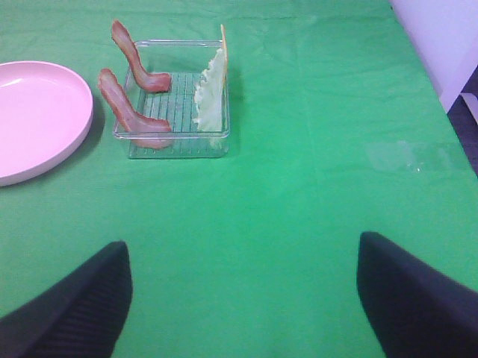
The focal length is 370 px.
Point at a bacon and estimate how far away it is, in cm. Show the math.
Location: (151, 82)
Endpoints: (112, 35), (165, 91)
Apparent size = √((165 - 112)² + (91 - 35)²) = 77 px
Physical size ≈ 10.3 cm
Depth = focal length · physical size / apparent size = 370 · 10.3 / 77 = 49.5 cm
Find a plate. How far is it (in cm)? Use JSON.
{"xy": [45, 97], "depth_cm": 51.0}
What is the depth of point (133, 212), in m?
0.41
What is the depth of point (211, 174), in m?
0.45
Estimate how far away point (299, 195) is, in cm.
43.2
